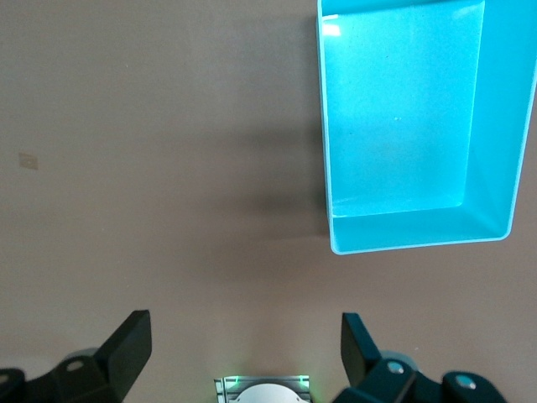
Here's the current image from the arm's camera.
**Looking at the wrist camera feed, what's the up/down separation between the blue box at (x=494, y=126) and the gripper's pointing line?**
Up: 5.2 in

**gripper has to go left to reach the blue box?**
No

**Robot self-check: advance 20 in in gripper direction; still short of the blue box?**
No

